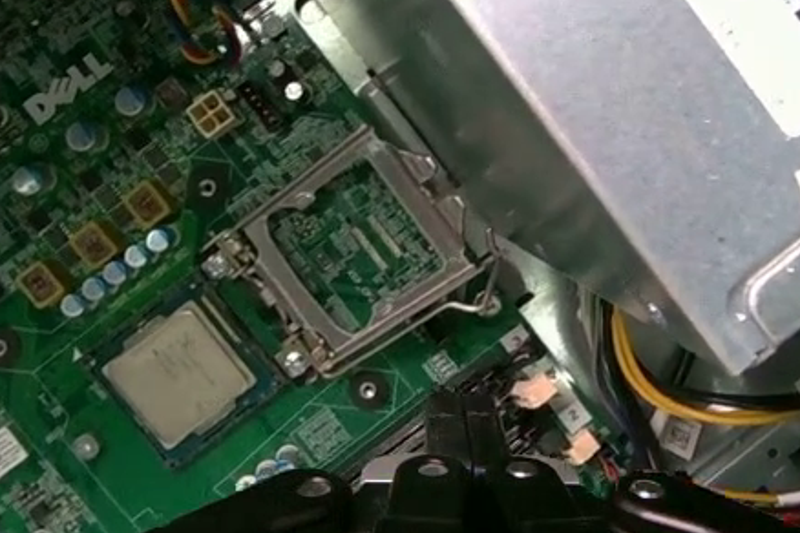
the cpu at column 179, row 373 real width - 1.3 in.
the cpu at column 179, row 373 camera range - 8.0 in.
